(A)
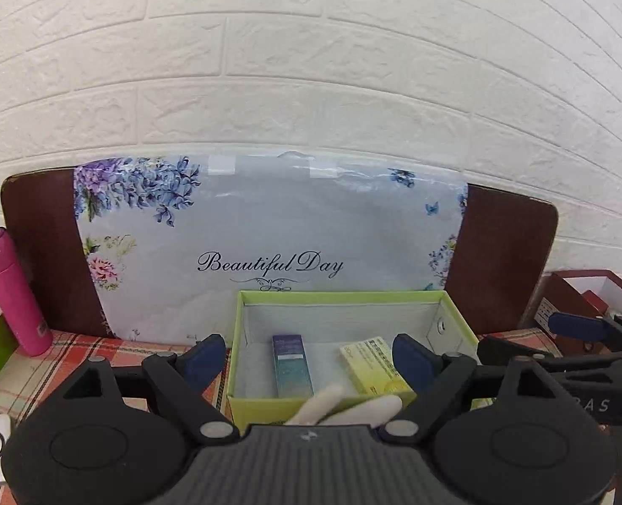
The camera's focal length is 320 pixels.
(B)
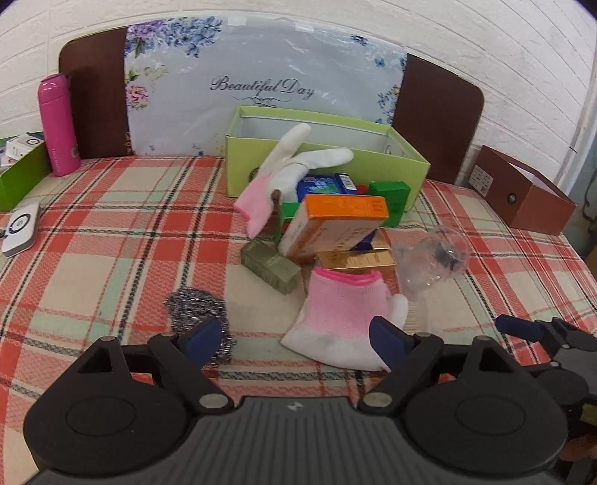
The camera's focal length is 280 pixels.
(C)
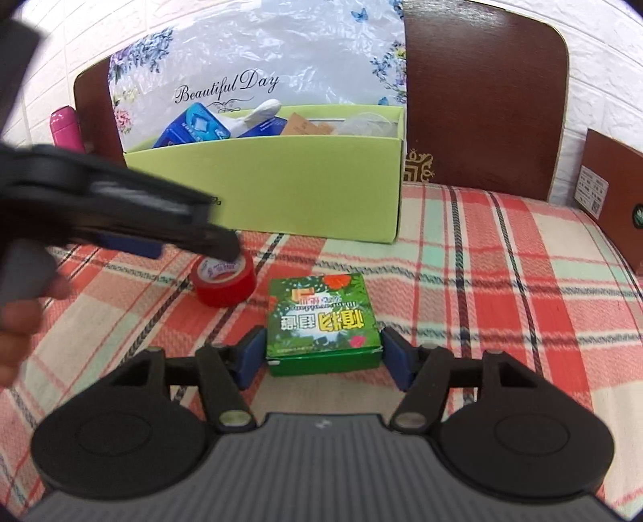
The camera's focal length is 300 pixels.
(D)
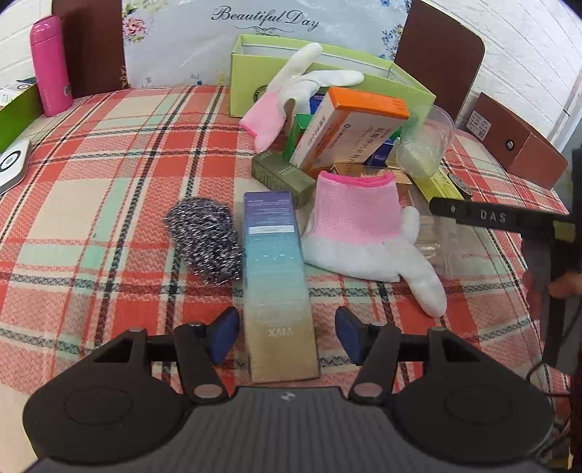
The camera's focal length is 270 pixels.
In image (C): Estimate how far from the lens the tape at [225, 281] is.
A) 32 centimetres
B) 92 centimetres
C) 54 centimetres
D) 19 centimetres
D

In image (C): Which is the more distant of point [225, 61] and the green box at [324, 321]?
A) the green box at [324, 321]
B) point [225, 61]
B

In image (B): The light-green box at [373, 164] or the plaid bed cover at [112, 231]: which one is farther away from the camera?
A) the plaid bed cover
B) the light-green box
B

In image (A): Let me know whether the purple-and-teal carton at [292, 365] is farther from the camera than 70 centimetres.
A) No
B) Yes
A

